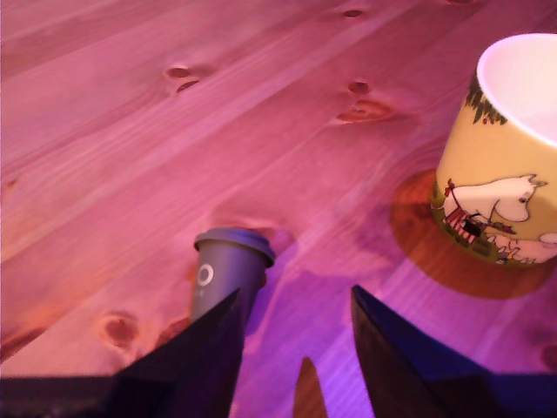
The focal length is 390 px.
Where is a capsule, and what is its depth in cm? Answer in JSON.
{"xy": [224, 274], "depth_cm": 15.8}
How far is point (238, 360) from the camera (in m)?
0.120
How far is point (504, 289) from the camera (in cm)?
19.0
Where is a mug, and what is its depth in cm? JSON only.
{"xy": [505, 174], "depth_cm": 15.6}
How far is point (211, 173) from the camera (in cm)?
22.9
